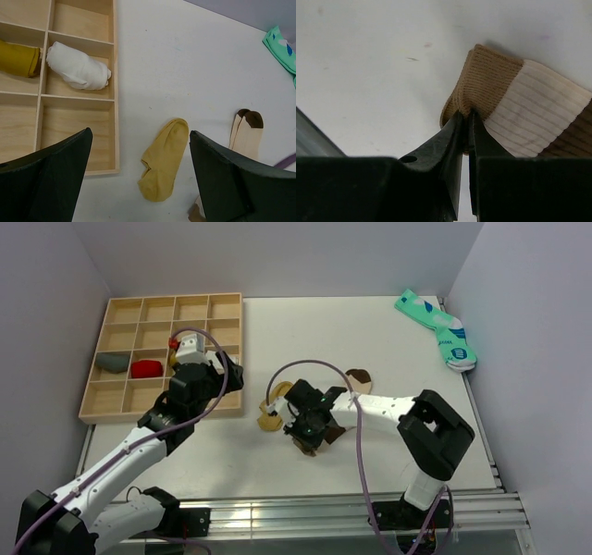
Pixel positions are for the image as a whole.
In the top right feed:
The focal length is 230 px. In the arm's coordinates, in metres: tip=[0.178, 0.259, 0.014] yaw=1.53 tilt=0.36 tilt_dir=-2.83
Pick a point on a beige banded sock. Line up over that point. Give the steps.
Beige banded sock: at (549, 118)
Spot straight below the gripper: (468, 111)
Offset right in the picture ≈ 0.052 m
Offset up in the picture ≈ 0.001 m
Picture right, in the arm's axes = (cos(yaw), sin(yaw)) = (cos(1.53), sin(1.53)) = (0.041, 0.999)
Picture up, in the arm's axes = (-sin(yaw), cos(yaw)) = (-0.999, 0.041)
Move = offset right × picture right + offset up × picture up = 0.052 × (0.041, 0.999) + 0.001 × (-0.999, 0.041) = (0.001, 0.052) m
Target = tip + move = (0.178, 0.259) + (0.001, 0.052) = (0.179, 0.311) m
Distance to move = √(0.001² + 0.052²) = 0.052 m
Lined up before the move (within 0.02 m)? 0.052 ≥ 0.02, so no
